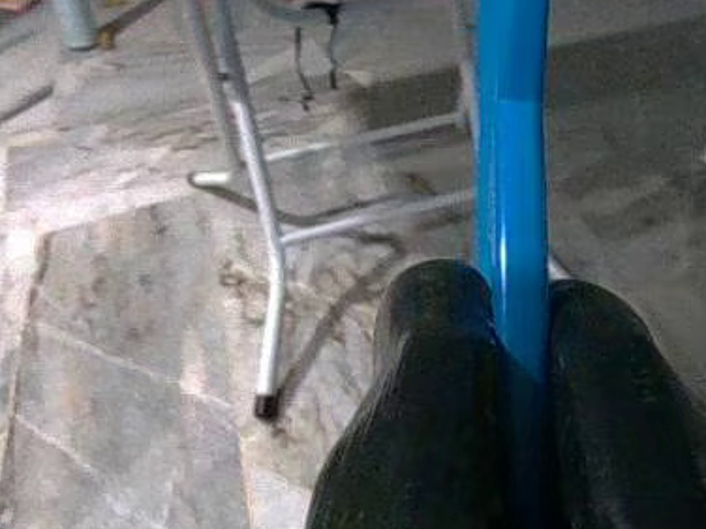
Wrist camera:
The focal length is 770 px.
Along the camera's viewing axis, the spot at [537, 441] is 0.072 m out.
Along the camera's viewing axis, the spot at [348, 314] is 1.168 m out.
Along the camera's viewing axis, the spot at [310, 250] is 1.291 m out.
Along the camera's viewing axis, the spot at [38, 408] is 1.118 m out.
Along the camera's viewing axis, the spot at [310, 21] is 1.021 m out.
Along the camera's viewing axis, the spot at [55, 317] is 1.248 m out.
